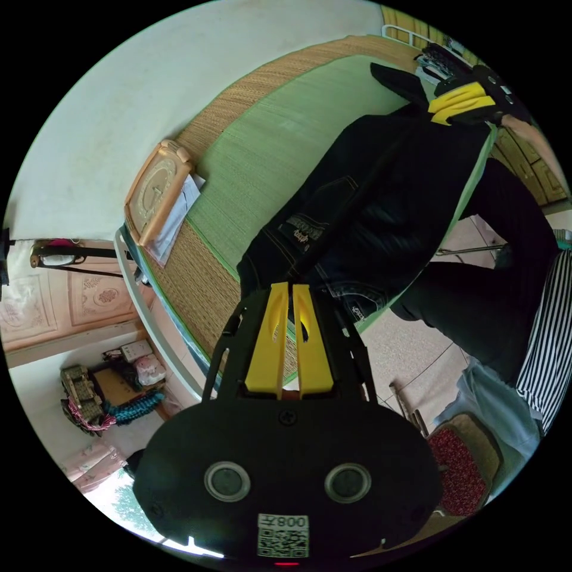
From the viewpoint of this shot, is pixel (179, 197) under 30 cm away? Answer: No.
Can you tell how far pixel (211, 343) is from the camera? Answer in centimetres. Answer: I'd say 58.2 cm.
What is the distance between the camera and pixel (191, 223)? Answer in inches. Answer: The camera is 21.9 in from pixel (191, 223).
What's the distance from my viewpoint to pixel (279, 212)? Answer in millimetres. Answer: Roughly 455 mm.
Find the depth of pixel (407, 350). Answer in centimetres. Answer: 101.4 cm.
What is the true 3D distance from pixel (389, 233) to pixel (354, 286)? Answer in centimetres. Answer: They're about 16.5 cm apart.
